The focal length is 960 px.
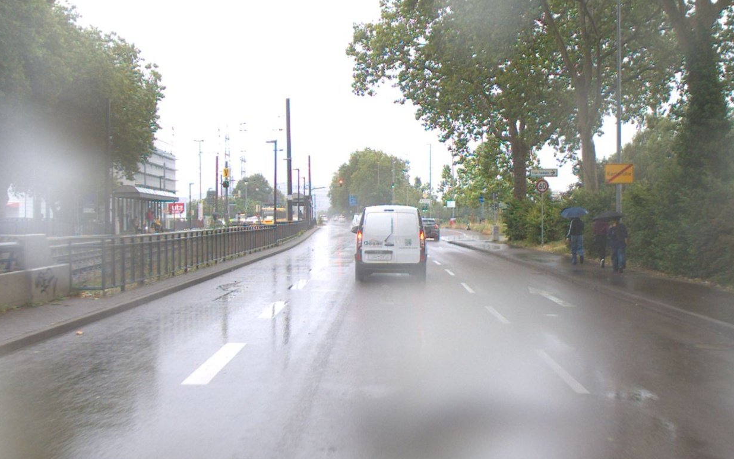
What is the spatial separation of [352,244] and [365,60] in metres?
31.4

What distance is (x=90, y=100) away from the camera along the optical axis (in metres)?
72.8

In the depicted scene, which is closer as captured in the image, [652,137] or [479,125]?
[652,137]

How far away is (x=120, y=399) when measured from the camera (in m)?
6.81

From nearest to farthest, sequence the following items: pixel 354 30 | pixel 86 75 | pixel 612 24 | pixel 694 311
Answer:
1. pixel 694 311
2. pixel 612 24
3. pixel 354 30
4. pixel 86 75

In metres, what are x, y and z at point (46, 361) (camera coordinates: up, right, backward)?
(-1.12, -2.86, -8.69)

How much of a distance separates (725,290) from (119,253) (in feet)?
36.9

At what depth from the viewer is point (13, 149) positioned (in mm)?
70061

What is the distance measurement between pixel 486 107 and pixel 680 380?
163 feet

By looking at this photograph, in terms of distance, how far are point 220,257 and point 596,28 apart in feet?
50.1

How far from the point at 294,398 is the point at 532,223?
128ft

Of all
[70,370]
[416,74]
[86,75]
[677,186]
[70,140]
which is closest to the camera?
[70,370]

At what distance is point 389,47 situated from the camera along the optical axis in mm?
49772

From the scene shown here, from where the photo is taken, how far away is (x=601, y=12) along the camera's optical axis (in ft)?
116

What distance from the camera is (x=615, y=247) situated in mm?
26164

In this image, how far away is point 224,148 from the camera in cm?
4422

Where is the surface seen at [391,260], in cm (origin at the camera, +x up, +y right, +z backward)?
(-69, 56, -2228)

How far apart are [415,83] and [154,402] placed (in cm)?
4249

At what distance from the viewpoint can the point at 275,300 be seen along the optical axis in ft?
50.5

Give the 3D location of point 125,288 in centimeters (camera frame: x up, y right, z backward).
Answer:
(-96, -420, -1688)

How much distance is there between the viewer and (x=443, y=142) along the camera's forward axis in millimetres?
59049

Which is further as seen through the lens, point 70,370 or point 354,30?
point 354,30

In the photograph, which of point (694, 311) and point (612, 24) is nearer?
point (694, 311)
